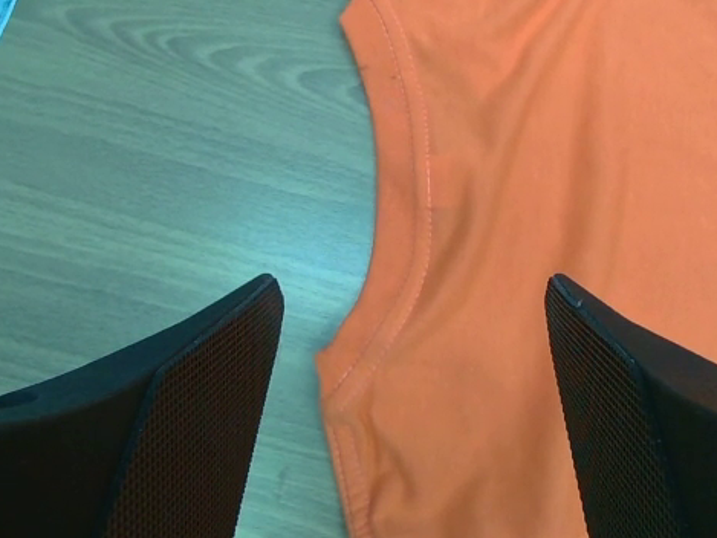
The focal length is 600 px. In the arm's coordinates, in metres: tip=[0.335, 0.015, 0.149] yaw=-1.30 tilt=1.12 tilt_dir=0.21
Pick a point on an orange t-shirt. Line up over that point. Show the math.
Orange t-shirt: pixel (636, 54)
Spot straight below the gripper: (387, 315)
Gap right in the image ≈ 0.134 m
Gap up in the image ≈ 0.139 m
Image right, in the arm's axes = (cos(yaw), sin(yaw)) = (cos(-1.30), sin(-1.30)) = (0.267, -0.964)
Image up, in the arm's axes = (-sin(yaw), cos(yaw)) = (0.964, 0.267)
Move = gap right × image right + gap up × image up = 0.134 × (0.267, -0.964) + 0.139 × (0.964, 0.267) = (0.170, -0.092) m
Goal = tip + move = (0.335, 0.015) + (0.170, -0.092) = (0.505, -0.077) m
Length of the move = √(0.170² + (-0.092)²) = 0.193 m
Lined up already (within 0.02 m)? 0.193 ≥ 0.02, so no
